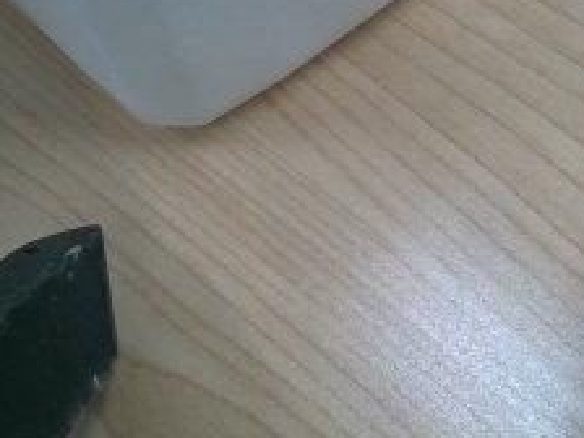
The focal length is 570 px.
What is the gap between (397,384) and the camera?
0.09 meters

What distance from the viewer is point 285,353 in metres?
0.10

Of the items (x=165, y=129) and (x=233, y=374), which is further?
(x=165, y=129)

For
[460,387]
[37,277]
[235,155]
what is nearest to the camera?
[37,277]

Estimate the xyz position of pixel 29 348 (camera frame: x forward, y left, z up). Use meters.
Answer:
(0.069, 0.030, -0.015)

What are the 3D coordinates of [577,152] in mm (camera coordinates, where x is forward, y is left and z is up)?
(110, -58, 13)

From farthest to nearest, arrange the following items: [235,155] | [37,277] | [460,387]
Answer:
[235,155] → [460,387] → [37,277]

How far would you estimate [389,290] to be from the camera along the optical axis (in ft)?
0.33

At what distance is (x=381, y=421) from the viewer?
9.1 cm

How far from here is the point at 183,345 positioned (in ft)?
0.33

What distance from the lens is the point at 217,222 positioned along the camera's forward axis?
11.0 cm

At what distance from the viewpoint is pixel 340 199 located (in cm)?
11.0

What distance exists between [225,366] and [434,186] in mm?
51

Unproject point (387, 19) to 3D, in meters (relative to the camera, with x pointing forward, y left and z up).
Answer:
(0.129, -0.022, 0.046)

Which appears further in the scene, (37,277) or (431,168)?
(431,168)

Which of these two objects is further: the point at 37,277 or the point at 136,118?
the point at 136,118

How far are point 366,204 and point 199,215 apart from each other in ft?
0.10

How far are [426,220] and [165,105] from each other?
0.174ft

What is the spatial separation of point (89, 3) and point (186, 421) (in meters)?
0.07

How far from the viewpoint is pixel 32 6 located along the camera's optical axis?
0.365ft

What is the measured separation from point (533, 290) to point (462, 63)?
53mm

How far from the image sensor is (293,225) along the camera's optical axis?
0.11 metres

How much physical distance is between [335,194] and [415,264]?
0.069 feet
